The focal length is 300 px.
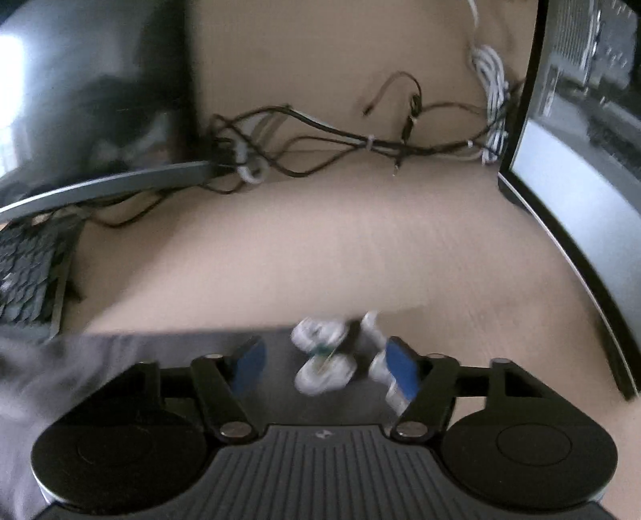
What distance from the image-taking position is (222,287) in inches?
9.23

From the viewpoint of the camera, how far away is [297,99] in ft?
1.131

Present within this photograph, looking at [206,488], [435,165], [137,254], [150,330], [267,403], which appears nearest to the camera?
[206,488]

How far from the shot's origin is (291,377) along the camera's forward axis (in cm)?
17.5

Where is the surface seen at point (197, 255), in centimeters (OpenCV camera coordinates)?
(-11.8, -1.5, 25.9)

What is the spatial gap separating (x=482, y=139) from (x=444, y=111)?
8.1cm

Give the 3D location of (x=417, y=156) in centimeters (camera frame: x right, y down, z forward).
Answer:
(13.9, -17.4, 41.5)

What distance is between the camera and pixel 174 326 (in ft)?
0.675

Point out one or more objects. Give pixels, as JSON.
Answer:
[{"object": "monitor", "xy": [80, 92]}]

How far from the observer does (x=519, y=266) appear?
265mm

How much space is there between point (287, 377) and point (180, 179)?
155 millimetres

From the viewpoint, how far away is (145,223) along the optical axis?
11.41 inches

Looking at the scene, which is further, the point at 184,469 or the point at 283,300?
the point at 283,300

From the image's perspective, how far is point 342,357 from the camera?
181 mm

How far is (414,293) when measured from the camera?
0.781 ft

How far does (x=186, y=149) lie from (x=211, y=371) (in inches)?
6.47

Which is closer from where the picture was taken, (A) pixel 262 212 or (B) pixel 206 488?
(B) pixel 206 488

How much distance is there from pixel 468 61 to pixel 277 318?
1.378ft
